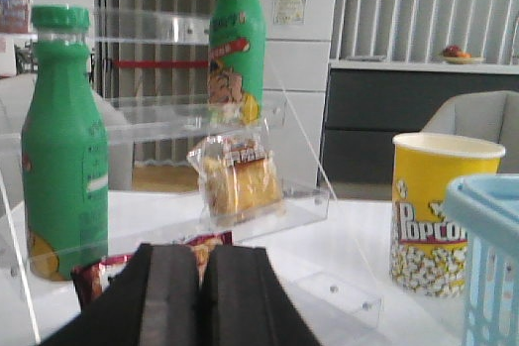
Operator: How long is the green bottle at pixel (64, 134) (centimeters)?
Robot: 20.4 cm.
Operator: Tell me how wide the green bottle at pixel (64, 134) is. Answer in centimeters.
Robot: 6.3 cm.
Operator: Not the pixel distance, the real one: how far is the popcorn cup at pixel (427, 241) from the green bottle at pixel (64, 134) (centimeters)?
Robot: 43.6 cm.
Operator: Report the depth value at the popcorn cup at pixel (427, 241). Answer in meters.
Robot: 0.572 m.
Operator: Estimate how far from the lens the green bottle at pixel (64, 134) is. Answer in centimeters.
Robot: 36.0 cm.
